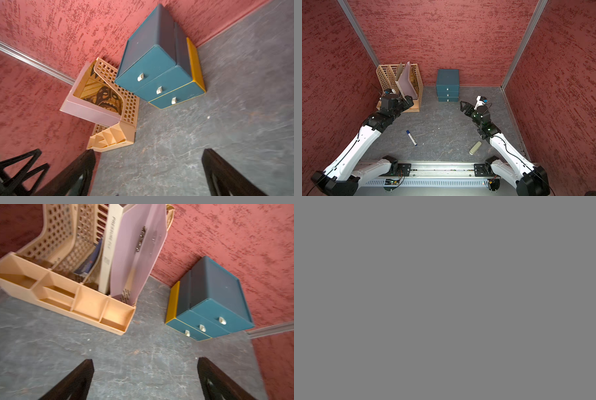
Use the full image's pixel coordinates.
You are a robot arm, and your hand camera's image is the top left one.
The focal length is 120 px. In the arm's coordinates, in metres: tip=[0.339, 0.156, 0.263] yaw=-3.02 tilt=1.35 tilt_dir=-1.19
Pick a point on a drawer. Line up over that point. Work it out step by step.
Drawer: pixel (158, 64)
Spot straight below the gripper: (248, 187)
Gap right in the image: about -0.025 m
Gap up in the image: about 0.213 m
Image right, in the arm's axes = (cos(yaw), sin(yaw)) = (cos(-3.02), sin(-3.02)) = (-0.993, -0.121)
Image up, in the arm's axes = (-sin(yaw), cos(yaw)) = (0.121, -0.993)
Move = gap right * image right + gap up * image up = -0.025 * (-0.993, -0.121) + 0.213 * (0.121, -0.993) = (0.051, -0.208) m
Target = tip + move = (0.339, 0.156) + (0.051, -0.208) = (0.390, -0.052) m
Length of the move = sqrt(0.051^2 + (-0.208)^2) = 0.214 m
Lined up before moving (within 0.02 m)? 0.214 >= 0.02, so no
